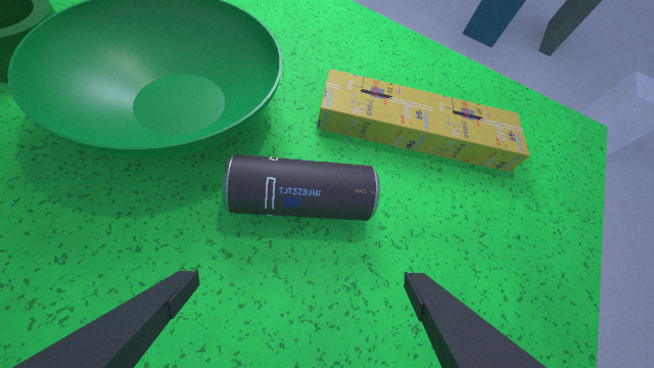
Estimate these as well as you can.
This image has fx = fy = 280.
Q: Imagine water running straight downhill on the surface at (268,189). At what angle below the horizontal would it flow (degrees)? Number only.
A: 36
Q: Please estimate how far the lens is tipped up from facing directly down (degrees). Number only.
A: 32
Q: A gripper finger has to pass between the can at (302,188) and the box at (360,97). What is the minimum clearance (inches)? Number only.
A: 2.5
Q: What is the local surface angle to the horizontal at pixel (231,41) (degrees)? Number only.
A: 44
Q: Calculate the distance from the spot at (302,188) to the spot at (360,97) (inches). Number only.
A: 5.8
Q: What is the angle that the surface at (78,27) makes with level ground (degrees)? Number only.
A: 65
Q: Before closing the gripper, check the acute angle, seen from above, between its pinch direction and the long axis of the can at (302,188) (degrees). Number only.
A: 1
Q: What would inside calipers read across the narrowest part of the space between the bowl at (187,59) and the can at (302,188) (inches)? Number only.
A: 0.6
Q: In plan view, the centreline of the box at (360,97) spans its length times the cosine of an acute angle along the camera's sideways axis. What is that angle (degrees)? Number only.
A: 9
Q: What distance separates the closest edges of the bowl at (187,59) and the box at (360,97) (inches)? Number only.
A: 2.0
